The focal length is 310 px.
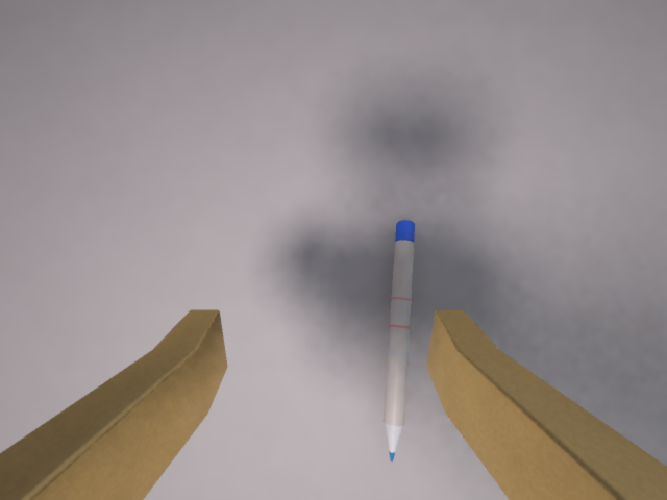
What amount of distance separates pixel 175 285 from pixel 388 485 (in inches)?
7.12

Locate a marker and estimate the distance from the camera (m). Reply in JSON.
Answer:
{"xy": [398, 334], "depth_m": 0.183}

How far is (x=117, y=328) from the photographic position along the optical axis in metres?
0.212

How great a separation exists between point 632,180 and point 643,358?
113mm

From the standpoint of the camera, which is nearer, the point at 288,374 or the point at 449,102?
the point at 288,374

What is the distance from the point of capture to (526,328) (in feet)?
0.617

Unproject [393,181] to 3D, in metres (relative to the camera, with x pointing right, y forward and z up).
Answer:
(0.043, 0.221, 0.049)

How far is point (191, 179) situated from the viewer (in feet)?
0.778

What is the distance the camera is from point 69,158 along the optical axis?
0.830 ft

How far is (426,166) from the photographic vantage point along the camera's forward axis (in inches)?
8.75

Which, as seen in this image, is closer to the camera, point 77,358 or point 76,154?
point 77,358

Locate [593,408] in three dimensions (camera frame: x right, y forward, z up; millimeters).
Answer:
(145, 174, -89)

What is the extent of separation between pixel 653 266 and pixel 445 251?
124 mm

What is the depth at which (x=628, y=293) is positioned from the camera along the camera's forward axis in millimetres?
188

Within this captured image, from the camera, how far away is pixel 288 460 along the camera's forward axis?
0.181m

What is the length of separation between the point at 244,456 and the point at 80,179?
0.239m

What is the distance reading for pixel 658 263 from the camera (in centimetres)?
19.1
